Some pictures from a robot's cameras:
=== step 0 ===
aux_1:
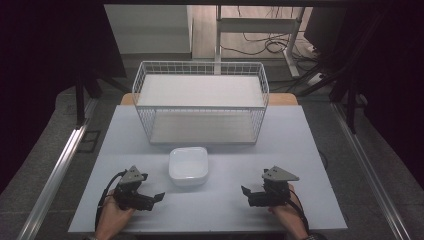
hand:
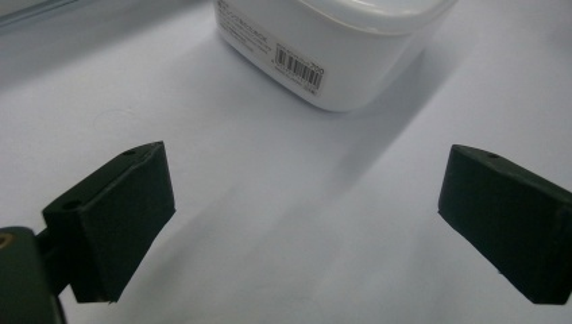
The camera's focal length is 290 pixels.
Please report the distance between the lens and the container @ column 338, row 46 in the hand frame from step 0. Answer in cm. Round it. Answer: 12 centimeters.
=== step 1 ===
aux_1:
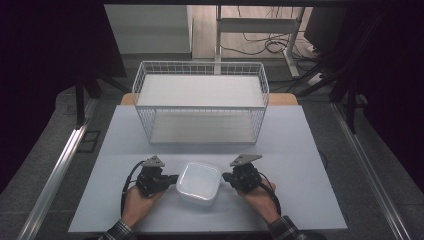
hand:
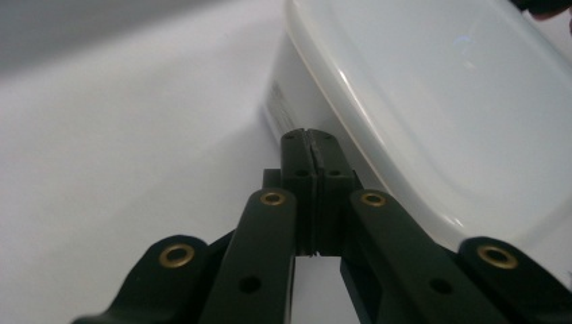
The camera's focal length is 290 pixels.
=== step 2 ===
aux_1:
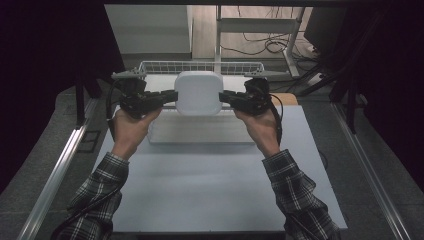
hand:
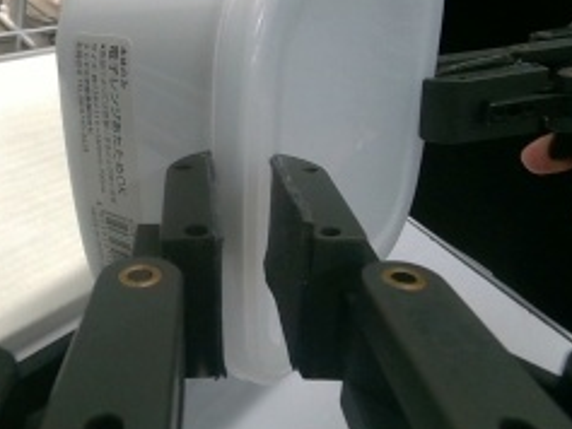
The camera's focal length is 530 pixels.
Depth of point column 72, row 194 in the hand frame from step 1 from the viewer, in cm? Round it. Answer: 11 centimeters.
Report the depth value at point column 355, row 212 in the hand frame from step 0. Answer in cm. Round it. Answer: 13 centimeters.
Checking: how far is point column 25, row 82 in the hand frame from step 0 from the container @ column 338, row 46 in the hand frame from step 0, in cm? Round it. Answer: 15 centimeters.
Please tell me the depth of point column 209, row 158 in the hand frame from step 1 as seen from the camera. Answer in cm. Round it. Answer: 13 centimeters.
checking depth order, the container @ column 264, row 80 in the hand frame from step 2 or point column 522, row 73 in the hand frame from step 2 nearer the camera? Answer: The container @ column 264, row 80 in the hand frame from step 2.
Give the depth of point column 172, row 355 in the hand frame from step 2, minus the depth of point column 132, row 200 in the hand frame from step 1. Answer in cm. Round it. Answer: -5 centimeters.
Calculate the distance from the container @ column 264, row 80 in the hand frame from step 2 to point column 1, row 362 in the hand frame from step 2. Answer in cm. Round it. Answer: 8 centimeters.
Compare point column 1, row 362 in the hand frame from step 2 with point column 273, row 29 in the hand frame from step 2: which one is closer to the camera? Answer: Point column 1, row 362 in the hand frame from step 2.
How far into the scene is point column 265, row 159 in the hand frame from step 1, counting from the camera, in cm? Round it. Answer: 14 centimeters.
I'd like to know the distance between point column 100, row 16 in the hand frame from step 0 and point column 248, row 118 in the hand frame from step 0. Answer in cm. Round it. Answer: 11 centimeters.
